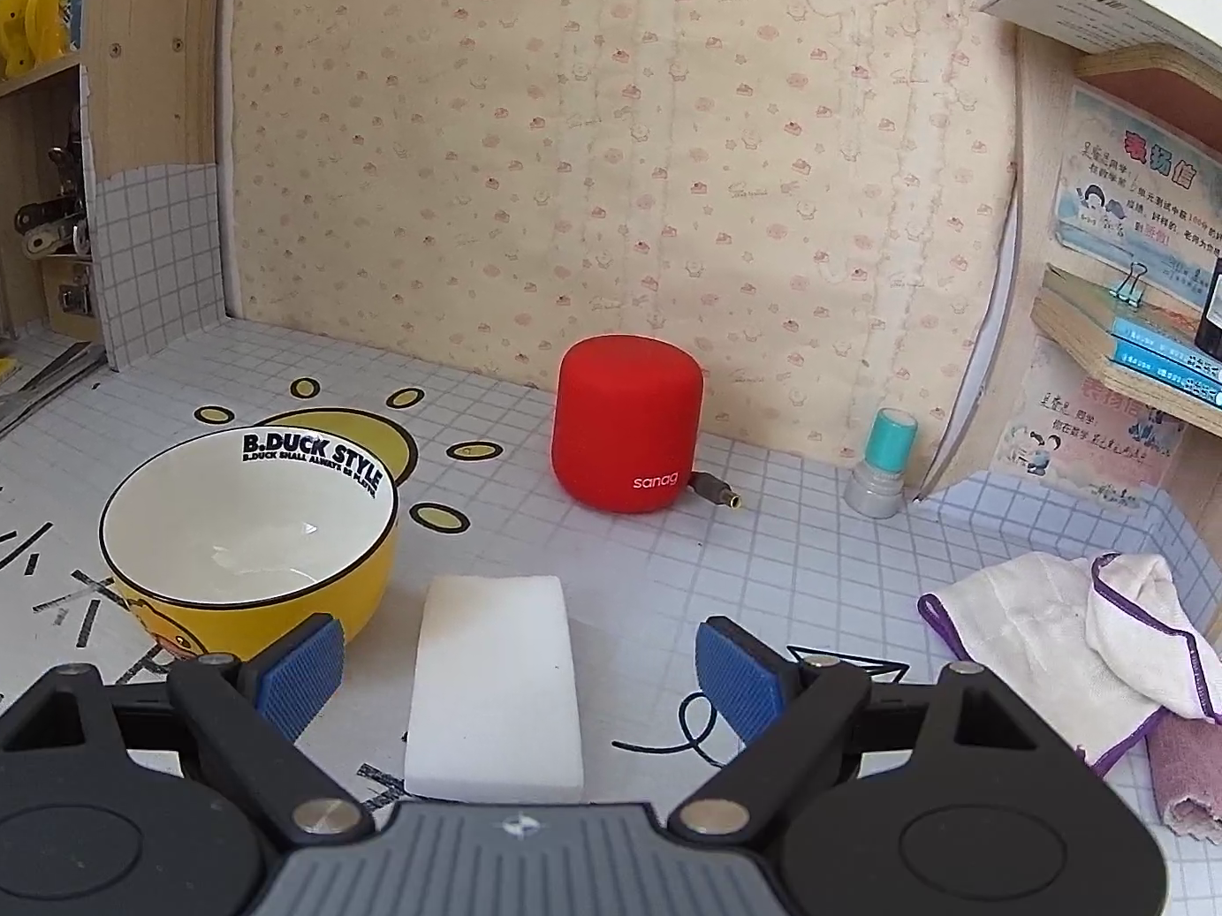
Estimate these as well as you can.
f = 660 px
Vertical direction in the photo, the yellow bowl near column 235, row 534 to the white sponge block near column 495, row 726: down.
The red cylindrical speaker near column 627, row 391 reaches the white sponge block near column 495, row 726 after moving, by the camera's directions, 6.0 cm to the left, 12.6 cm down and 10.5 cm back.
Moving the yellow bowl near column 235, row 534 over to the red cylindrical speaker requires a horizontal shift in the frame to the right.
